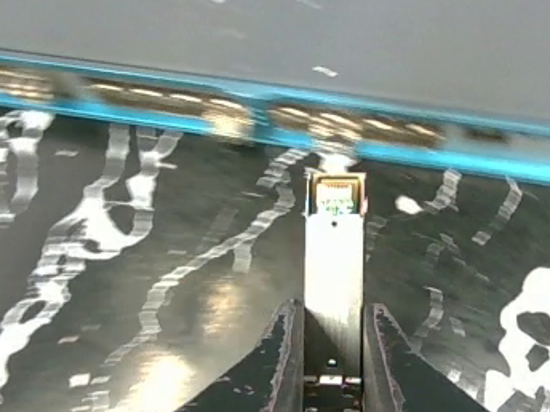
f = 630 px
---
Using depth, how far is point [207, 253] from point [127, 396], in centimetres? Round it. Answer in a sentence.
The distance from point [207, 253] to point [127, 396] is 6 cm.

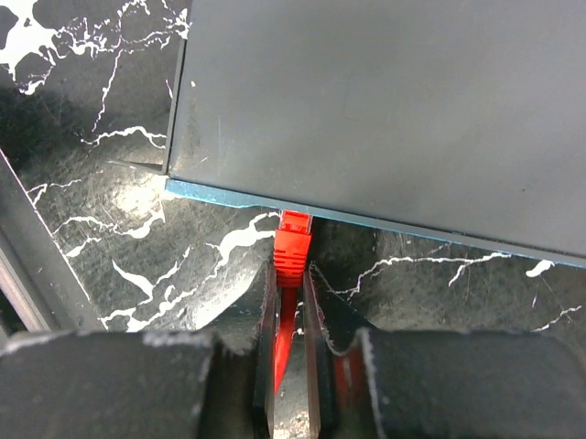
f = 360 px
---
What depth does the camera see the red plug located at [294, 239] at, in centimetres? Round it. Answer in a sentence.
From the viewpoint of this photo, the red plug located at [294, 239] is 13 cm away.

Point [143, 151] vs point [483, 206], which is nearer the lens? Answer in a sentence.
Comparing point [143, 151] and point [483, 206], the smaller distance from the camera belongs to point [483, 206].

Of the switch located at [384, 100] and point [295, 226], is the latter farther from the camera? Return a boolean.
True

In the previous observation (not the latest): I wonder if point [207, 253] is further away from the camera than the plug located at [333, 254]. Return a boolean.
True

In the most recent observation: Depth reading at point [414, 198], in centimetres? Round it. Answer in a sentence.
The depth of point [414, 198] is 10 cm.

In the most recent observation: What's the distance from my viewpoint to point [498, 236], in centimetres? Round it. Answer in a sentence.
Measured from the camera, point [498, 236] is 11 cm away.

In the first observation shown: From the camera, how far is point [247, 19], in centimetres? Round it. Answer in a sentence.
Point [247, 19] appears at a camera distance of 21 cm.

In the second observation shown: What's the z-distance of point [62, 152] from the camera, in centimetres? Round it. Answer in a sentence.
The camera's distance to point [62, 152] comes out to 16 cm.

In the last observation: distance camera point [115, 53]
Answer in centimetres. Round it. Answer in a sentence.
The z-distance from the camera to point [115, 53] is 15 cm.

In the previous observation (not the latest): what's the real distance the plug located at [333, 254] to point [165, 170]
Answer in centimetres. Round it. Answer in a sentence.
The plug located at [333, 254] and point [165, 170] sit about 12 cm from each other.

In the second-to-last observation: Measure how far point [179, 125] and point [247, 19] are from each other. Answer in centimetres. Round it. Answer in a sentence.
Measured point to point, point [179, 125] and point [247, 19] are 5 cm apart.

